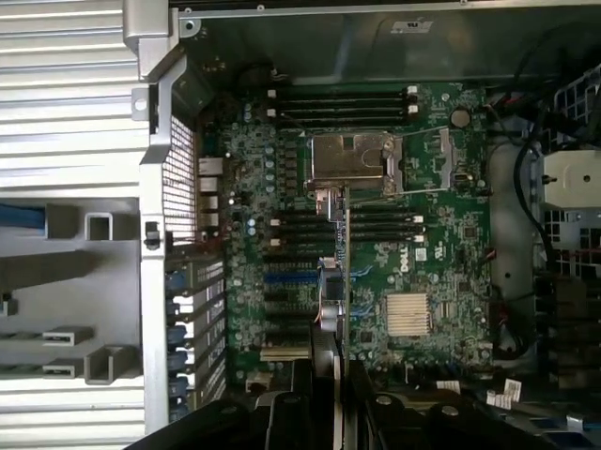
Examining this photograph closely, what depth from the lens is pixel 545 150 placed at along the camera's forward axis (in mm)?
384

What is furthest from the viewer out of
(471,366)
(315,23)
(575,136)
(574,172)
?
(471,366)

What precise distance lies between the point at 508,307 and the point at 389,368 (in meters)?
0.148

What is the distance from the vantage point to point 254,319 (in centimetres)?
40.2

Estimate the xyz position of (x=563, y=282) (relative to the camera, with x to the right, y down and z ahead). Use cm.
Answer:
(23.3, 4.7, 32.2)

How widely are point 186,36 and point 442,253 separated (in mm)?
315

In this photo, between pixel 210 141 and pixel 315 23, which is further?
pixel 210 141

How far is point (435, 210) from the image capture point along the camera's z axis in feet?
1.295

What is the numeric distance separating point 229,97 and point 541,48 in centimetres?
30.1

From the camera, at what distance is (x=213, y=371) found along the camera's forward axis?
350 millimetres

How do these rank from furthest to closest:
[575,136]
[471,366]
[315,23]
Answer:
1. [471,366]
2. [575,136]
3. [315,23]

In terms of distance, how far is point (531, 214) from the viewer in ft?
1.307

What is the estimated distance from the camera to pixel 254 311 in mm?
402

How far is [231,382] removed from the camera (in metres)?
0.401

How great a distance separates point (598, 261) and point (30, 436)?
2.054 ft

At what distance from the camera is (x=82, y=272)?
41.7 cm

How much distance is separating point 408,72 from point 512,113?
0.123 m

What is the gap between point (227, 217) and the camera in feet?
1.310

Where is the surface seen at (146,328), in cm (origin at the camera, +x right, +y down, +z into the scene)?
(-10.4, 6.8, 25.0)

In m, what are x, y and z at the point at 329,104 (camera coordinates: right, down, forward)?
(0.032, -0.135, 0.397)

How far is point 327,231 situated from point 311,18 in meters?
0.202

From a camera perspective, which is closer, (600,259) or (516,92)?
(600,259)

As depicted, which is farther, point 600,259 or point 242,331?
point 242,331
